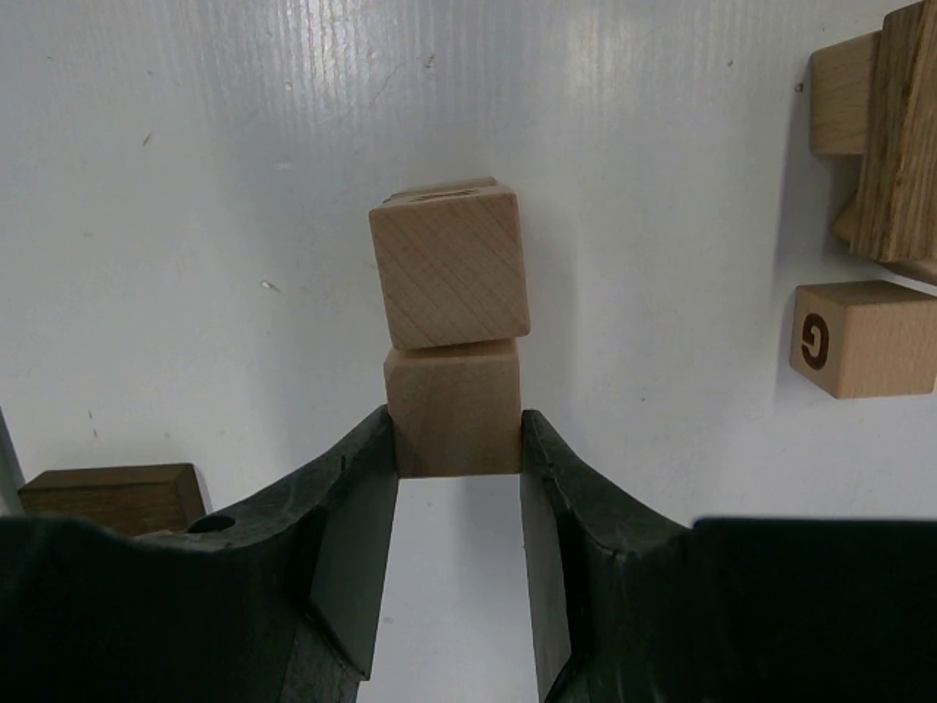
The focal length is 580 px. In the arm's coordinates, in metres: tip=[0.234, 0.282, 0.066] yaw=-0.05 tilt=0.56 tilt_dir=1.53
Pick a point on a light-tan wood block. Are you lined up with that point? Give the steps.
Light-tan wood block: at (454, 407)
Going straight down, the gripper lands at: (459, 419)
Offset right in the image ≈ -0.001 m
Offset up in the image ≈ 0.011 m
Image right, in the arm's axes = (cos(yaw), sin(yaw)) = (cos(-0.05), sin(-0.05)) = (0.999, -0.050)
Image up, in the arm's axes = (-sin(yaw), cos(yaw)) = (0.050, 0.999)
Move = offset right × image right + offset up × image up = -0.001 × (0.999, -0.050) + 0.011 × (0.050, 0.999) = (0.000, 0.011) m
Target = tip + move = (0.234, 0.282) + (0.000, 0.011) = (0.234, 0.293) m
Distance to move = √(0.000² + 0.011²) = 0.011 m
Lined up (within 0.02 m)? 0.011 < 0.02, so yes
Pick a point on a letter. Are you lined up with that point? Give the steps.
Letter: at (864, 340)
Going straight down, the gripper lands at: (459, 419)
Offset right in the image ≈ 0.118 m
Offset up in the image ≈ 0.013 m
Image right, in the arm's axes = (cos(yaw), sin(yaw)) = (cos(-0.05), sin(-0.05)) = (0.999, -0.050)
Image up, in the arm's axes = (-sin(yaw), cos(yaw)) = (0.050, 0.999)
Move = offset right × image right + offset up × image up = 0.118 × (0.999, -0.050) + 0.013 × (0.050, 0.999) = (0.119, 0.007) m
Target = tip + move = (0.234, 0.282) + (0.119, 0.007) = (0.353, 0.289) m
Distance to move = √(0.119² + 0.007²) = 0.119 m
Lined up (within 0.02 m)? 0.119 ≥ 0.02, so no
